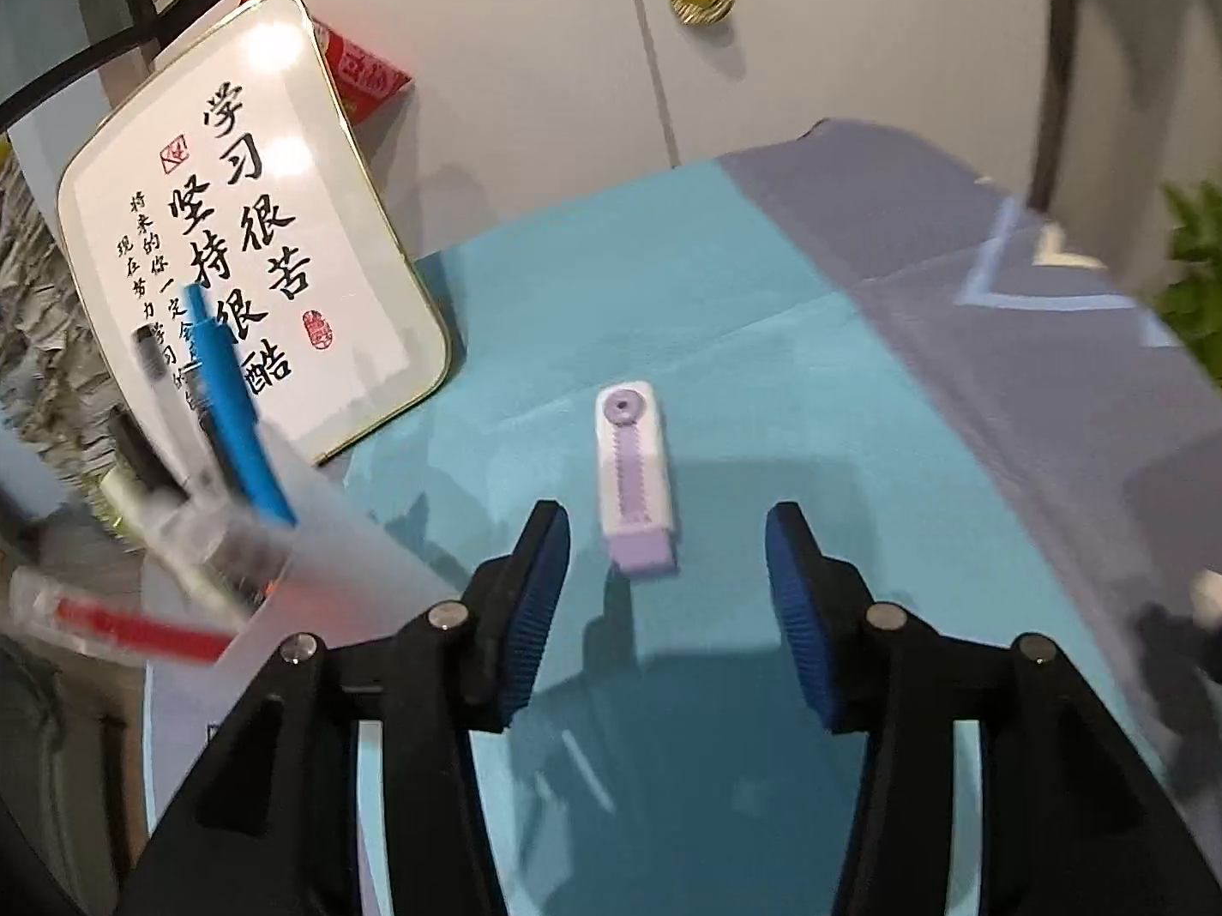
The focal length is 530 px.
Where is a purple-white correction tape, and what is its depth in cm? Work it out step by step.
Position in the image: (635, 479)
Edges: (597, 484), (668, 475)
Span in pixels = √((668 − 597)² + (484 − 475)²) = 72 px
Physical span ≈ 2.4 cm
Depth = focal length × physical span ÷ span in pixels = 530 × 2.4 ÷ 72 = 17.7 cm
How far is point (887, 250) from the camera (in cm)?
25.1
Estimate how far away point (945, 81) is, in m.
0.499
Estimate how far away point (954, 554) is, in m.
0.145
